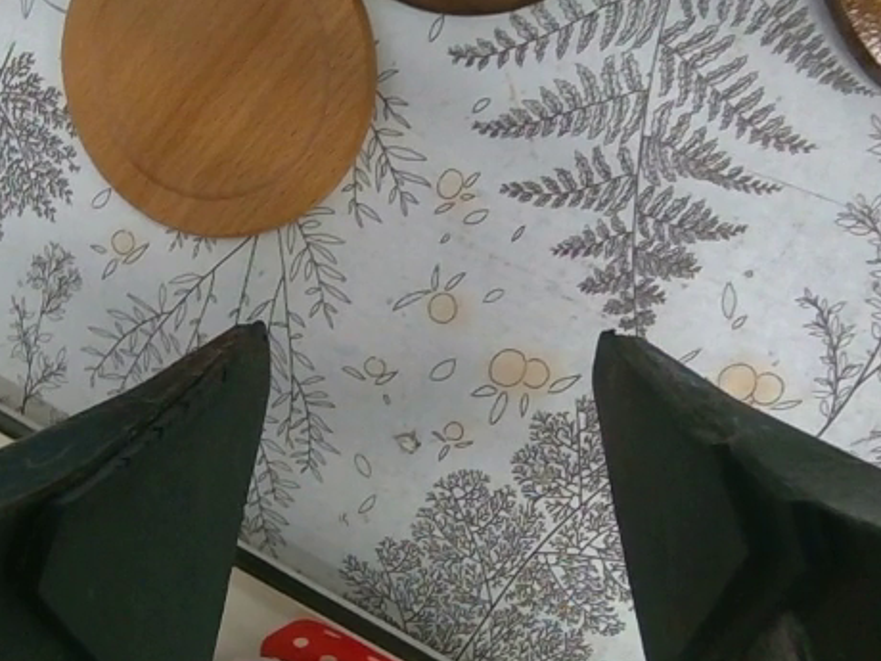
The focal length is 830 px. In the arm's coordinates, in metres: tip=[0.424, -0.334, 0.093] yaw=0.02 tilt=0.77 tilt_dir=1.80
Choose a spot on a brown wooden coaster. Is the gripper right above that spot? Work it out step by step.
Brown wooden coaster: pixel (219, 45)
Going straight down, the gripper lands at: (488, 285)
Offset right in the image ≈ -0.072 m
Offset up in the image ≈ 0.063 m
Image right, in the arm's axes = (cos(yaw), sin(yaw)) = (cos(0.02), sin(0.02)) = (1.000, 0.020)
Image up, in the arm's axes = (-sin(yaw), cos(yaw)) = (-0.020, 1.000)
Move = offset right × image right + offset up × image up = -0.072 × (1.000, 0.020) + 0.063 × (-0.020, 1.000) = (-0.073, 0.062) m
Goal = tip + move = (0.424, -0.334) + (-0.073, 0.062) = (0.351, -0.272) m
Distance to move = √((-0.073)² + 0.062²) = 0.096 m
Lined up (within 0.02 m)? 0.096 ≥ 0.02, so no
